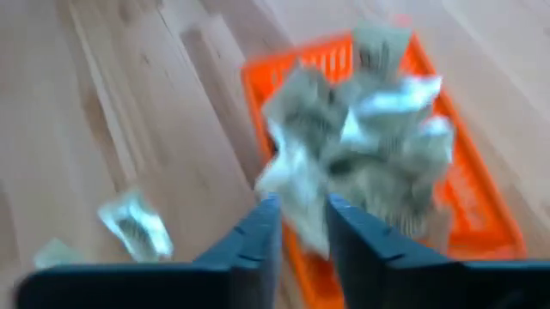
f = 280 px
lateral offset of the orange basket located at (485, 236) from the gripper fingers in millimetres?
It comes to 105 millimeters right.
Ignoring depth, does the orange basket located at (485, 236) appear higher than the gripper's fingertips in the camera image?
No.
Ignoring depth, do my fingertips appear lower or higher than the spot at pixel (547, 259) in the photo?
In the photo, the fingertips appear higher than the spot at pixel (547, 259).
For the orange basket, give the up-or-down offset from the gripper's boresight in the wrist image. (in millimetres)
Move 41 millimeters down.
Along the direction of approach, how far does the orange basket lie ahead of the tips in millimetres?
33 millimeters in the pointing direction.
